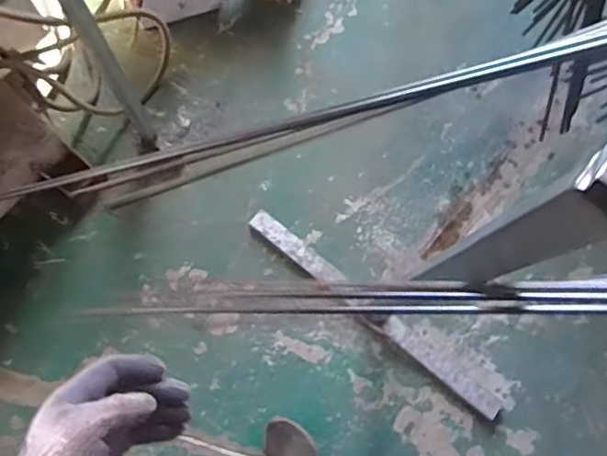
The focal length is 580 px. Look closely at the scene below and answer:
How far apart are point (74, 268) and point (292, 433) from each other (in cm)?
70.6

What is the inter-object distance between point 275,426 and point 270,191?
610 mm

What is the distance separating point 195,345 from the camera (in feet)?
4.824

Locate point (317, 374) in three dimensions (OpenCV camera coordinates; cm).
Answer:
(3.5, 37.6, 149.9)

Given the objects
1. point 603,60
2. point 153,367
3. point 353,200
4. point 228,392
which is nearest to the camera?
point 153,367

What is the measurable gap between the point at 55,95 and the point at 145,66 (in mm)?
261

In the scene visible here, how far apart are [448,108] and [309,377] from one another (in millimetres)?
832

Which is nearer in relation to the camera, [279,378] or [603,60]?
[603,60]

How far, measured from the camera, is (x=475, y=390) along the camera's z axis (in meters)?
1.492

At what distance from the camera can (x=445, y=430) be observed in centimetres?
148.3

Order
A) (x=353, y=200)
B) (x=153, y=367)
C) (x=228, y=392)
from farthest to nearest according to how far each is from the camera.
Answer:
(x=353, y=200), (x=228, y=392), (x=153, y=367)

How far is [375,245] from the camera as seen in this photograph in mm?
1600

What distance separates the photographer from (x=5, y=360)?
146.4 cm

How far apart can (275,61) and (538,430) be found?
1.227m

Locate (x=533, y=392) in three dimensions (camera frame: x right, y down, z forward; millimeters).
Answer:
(591, 422, 1502)

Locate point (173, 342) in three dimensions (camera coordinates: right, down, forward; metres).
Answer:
(-0.330, 0.289, 1.478)

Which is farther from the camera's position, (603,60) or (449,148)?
(449,148)

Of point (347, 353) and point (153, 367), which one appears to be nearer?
point (153, 367)

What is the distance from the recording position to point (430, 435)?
58.11 inches

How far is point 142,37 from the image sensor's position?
1.652 metres

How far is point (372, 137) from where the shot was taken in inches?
63.70

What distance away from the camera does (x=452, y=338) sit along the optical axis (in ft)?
5.010

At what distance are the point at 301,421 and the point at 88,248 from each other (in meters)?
0.713
